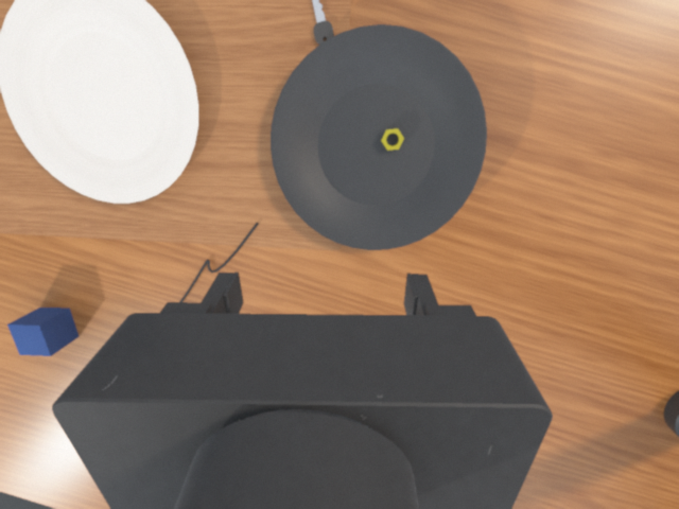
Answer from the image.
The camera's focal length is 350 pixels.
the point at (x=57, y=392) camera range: 21.1 in.
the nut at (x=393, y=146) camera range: 13.6 in.
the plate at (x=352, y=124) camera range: 13.9 in.
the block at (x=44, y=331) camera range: 17.4 in.
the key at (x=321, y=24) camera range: 12.9 in.
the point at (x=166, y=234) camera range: 16.6 in.
